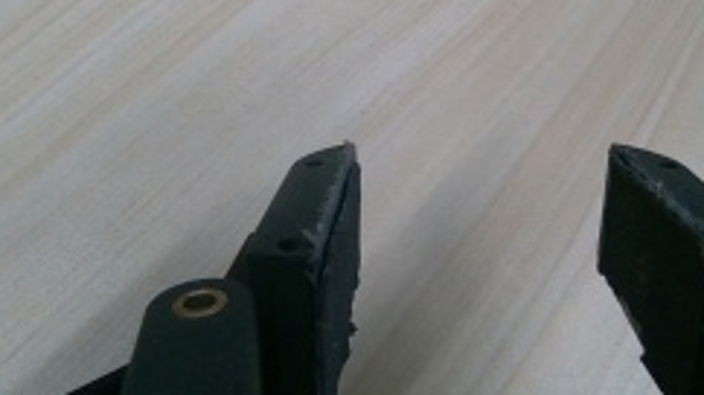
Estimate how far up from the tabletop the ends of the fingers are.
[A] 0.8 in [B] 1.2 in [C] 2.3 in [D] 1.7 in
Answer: D
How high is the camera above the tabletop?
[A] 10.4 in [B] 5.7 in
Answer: B
